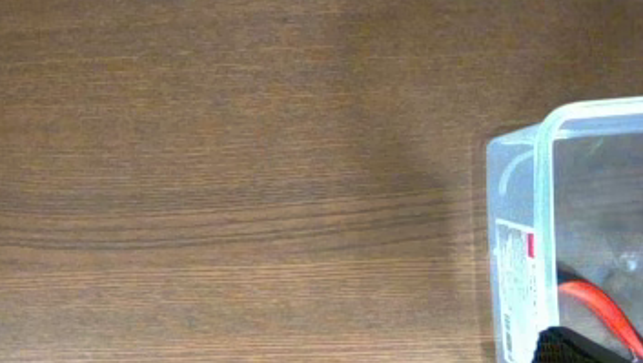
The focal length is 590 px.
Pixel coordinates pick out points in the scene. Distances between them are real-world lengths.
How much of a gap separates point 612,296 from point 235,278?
231 millimetres

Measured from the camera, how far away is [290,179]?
36.5cm

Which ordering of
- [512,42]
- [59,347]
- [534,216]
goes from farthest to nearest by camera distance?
[512,42] → [59,347] → [534,216]

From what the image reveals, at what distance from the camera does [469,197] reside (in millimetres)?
377

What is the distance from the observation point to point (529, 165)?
287 millimetres

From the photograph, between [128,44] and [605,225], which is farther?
[605,225]

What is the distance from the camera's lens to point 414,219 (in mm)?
373

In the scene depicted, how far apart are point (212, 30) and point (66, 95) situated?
10.0cm

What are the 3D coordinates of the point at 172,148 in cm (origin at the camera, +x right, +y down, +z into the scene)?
(-9.3, -2.0, 35.8)

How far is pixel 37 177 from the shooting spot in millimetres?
350

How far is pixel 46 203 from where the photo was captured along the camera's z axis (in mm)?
351

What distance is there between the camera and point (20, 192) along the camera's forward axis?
0.35m

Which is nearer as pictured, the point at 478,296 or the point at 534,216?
the point at 534,216

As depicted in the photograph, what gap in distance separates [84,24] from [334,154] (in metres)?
0.17

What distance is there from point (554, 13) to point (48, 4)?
0.32 meters

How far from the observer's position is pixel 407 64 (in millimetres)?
371

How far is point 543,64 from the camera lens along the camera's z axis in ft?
1.24

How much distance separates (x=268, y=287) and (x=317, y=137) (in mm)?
96

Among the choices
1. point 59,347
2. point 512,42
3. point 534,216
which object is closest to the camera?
point 534,216

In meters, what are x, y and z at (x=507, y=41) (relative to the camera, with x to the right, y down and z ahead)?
(0.114, -0.087, 0.377)

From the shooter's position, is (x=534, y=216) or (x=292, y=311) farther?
(x=292, y=311)

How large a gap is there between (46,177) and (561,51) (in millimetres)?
329

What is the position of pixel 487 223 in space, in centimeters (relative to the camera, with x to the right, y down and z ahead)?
(10.0, 2.5, 37.9)
